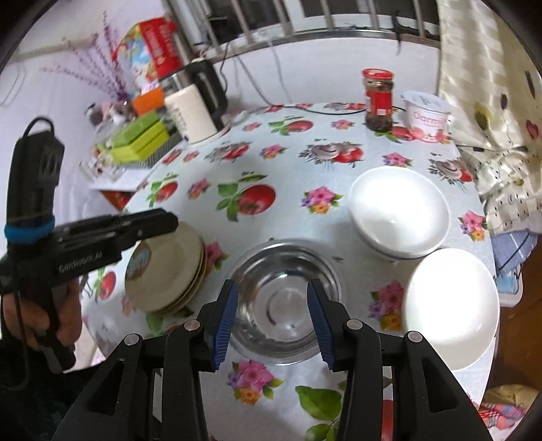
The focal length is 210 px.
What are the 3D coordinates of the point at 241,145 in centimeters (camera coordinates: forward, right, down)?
(47.1, -7.1, -20.7)

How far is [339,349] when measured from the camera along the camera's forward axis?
0.07m

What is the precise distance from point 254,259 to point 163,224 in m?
0.11

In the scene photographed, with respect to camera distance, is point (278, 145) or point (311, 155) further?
point (278, 145)

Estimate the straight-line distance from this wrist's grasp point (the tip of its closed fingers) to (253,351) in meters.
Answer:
0.09

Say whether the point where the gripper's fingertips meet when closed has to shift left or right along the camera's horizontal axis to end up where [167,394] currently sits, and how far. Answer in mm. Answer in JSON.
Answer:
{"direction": "left", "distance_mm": 31}

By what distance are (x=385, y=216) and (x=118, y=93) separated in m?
1.20

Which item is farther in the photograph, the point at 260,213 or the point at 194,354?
the point at 260,213

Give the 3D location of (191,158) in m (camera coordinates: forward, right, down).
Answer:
(0.503, -0.209, -0.191)

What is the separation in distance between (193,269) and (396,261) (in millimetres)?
248

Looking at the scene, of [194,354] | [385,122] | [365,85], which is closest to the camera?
[194,354]

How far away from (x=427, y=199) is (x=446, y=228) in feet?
0.15

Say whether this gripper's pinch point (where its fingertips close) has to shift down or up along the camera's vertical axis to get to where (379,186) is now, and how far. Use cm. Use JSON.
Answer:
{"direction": "up", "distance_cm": 8.6}

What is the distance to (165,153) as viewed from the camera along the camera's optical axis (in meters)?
0.61

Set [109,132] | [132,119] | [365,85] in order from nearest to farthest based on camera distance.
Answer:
1. [365,85]
2. [109,132]
3. [132,119]

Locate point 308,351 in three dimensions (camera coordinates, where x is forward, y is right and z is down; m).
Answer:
(0.156, 0.033, 0.104)

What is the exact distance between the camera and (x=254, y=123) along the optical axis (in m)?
0.54

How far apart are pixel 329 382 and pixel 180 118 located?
627 millimetres

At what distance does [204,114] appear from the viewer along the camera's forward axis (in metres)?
0.48

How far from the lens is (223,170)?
1.377 feet

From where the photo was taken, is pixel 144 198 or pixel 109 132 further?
pixel 109 132

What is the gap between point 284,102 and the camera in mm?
663

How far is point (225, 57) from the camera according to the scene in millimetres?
562

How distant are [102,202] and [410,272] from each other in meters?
1.41

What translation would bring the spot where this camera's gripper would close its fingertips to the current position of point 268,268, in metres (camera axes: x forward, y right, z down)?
(0.112, -0.004, 0.008)

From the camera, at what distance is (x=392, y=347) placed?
0.07 m

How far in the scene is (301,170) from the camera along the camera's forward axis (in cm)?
35.0
